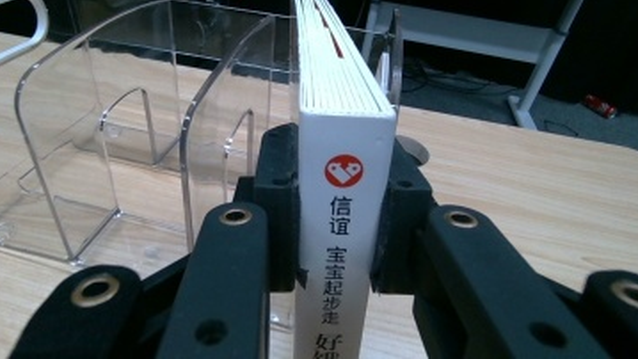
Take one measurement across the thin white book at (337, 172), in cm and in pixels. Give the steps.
Physical size ≈ 1.7 cm
Edges: (298, 173), (389, 172)
Size in the image = sqrt((389 - 298)^2 + (173 - 172)^2) = 91 px
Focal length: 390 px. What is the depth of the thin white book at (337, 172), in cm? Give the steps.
Depth = focal length * physical size / size in the image = 390 * 1.7 / 91 = 7.3 cm
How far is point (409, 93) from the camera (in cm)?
179.3
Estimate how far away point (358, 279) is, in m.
0.083
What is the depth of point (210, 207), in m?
0.212
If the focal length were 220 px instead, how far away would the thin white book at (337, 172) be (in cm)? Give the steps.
Depth = focal length * physical size / size in the image = 220 * 1.7 / 91 = 4.1 cm
